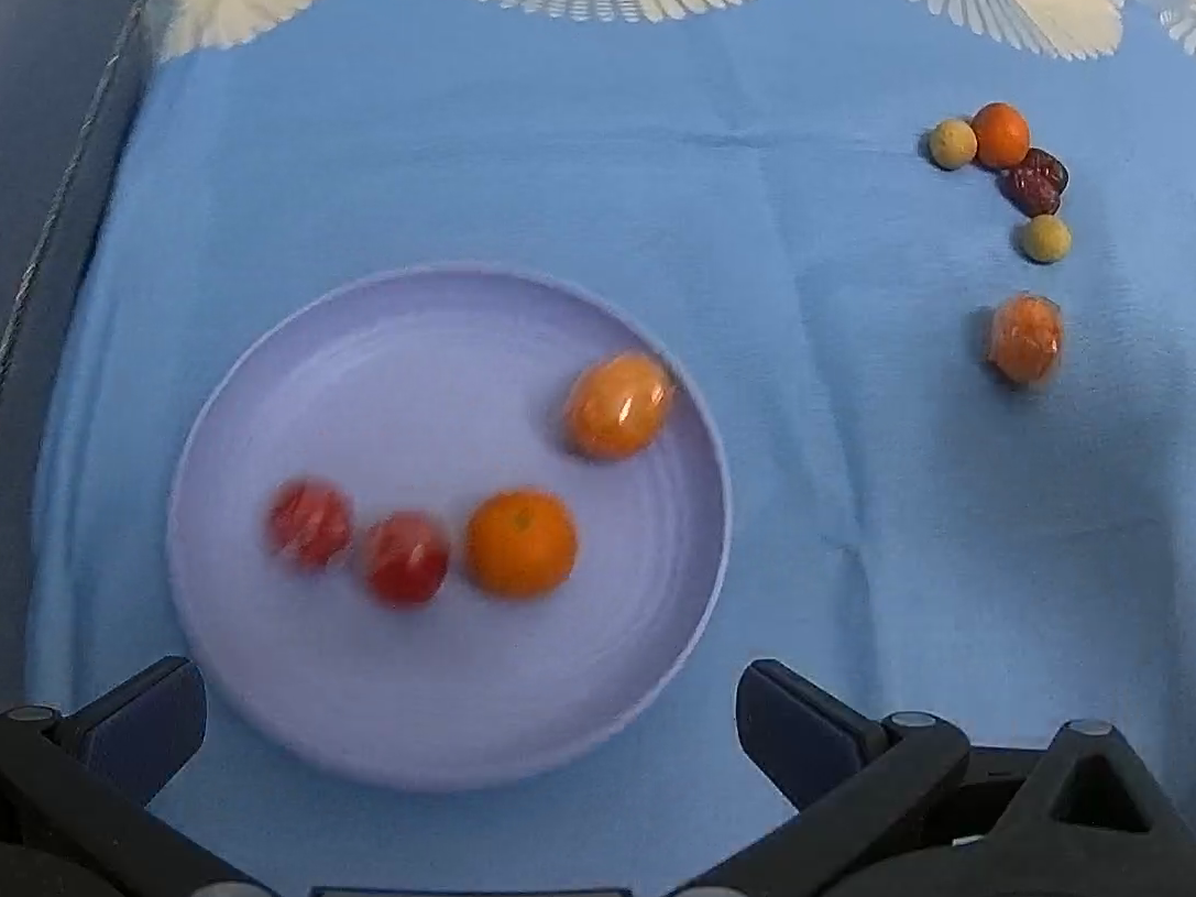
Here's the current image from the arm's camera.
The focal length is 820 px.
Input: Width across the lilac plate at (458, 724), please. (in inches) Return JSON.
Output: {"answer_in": 7.8}
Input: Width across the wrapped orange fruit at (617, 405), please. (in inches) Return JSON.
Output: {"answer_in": 1.4}
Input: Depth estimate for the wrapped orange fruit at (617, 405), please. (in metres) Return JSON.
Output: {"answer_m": 0.289}
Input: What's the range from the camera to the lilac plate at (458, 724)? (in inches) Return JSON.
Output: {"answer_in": 10.6}
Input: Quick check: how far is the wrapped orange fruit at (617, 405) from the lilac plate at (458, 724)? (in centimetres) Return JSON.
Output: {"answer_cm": 12.5}
